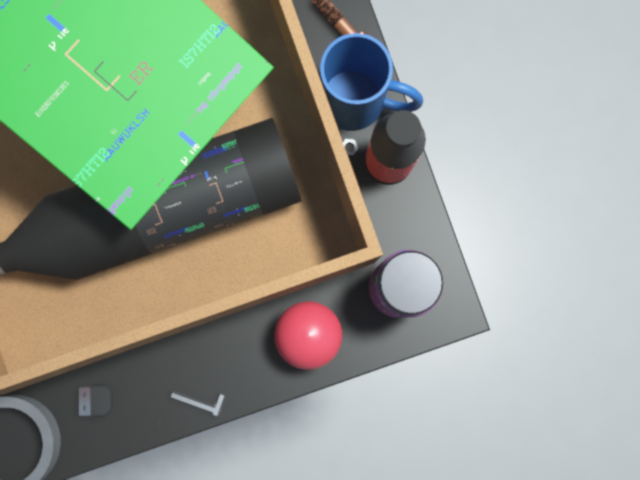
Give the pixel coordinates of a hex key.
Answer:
(200, 403)

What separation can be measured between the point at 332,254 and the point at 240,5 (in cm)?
28.2

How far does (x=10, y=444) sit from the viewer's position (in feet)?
2.81

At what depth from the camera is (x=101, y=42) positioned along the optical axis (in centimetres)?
71.8

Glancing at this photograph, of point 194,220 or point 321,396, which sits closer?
point 194,220

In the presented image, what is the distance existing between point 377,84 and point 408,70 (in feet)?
3.26

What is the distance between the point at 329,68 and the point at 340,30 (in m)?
0.06

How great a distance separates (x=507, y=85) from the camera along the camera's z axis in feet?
6.04

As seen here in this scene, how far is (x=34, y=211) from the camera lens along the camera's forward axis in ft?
2.64

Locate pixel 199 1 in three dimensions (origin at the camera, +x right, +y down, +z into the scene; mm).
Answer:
(-105, -207, 734)

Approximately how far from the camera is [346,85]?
0.89 metres

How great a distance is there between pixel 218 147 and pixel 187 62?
0.315 feet

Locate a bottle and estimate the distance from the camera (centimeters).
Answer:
(395, 147), 74.6 centimeters

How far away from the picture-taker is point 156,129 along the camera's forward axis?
0.73 m

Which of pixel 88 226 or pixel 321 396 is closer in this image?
pixel 88 226

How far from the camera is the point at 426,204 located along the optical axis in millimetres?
879

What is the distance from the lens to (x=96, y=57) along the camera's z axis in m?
0.72

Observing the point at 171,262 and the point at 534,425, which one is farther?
the point at 534,425

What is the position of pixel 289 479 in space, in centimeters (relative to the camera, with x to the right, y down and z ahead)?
(-6.4, 49.9, 176.3)
